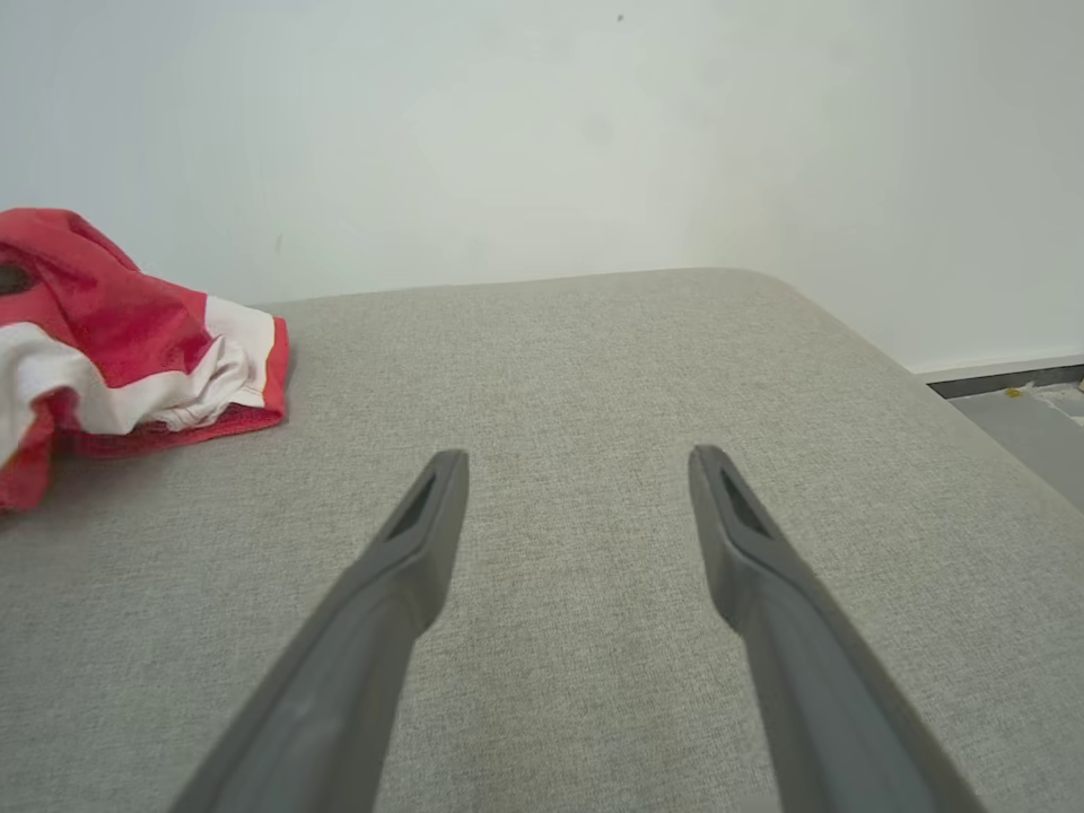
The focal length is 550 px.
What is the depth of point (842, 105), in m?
0.651
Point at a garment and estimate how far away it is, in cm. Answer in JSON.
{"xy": [26, 391], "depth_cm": 20.7}
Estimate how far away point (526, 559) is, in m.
0.242
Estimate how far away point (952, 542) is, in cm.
25.7
